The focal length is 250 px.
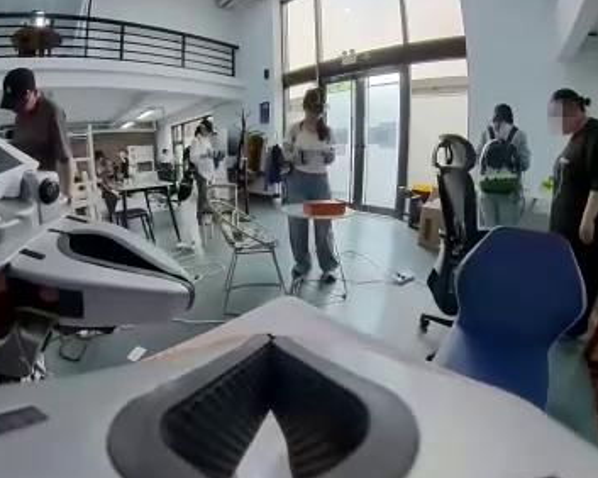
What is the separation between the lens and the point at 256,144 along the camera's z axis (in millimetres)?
4509

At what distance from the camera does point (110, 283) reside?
11.9cm

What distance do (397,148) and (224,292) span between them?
323.5cm

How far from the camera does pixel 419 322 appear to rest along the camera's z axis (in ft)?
5.22

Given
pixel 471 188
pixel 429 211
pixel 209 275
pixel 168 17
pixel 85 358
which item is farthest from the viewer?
pixel 168 17

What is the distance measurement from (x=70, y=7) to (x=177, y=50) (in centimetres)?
201.3

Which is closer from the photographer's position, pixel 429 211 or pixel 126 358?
pixel 126 358

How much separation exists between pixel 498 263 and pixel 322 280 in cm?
146.9

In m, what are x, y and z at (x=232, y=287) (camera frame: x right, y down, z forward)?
(-0.551, 0.415, 2.118)

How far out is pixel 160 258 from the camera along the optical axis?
0.536 ft

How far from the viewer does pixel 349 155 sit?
164.59 inches

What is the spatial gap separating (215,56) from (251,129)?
1682 millimetres

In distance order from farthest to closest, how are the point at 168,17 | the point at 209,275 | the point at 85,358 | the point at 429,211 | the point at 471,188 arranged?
the point at 168,17, the point at 429,211, the point at 209,275, the point at 85,358, the point at 471,188

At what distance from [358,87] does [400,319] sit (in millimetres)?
3675

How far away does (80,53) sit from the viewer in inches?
99.96

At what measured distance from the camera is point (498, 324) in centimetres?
79.0

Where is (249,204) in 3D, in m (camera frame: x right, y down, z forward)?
(-0.916, -0.640, 4.687)

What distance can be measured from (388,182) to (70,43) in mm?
5535

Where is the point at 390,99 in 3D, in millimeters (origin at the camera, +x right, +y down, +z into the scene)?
(1452, -2117, 3522)

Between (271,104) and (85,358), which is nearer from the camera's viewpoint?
(85,358)

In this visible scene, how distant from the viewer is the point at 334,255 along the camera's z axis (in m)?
2.16

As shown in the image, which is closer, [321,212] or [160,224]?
[321,212]

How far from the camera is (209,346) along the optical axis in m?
0.45
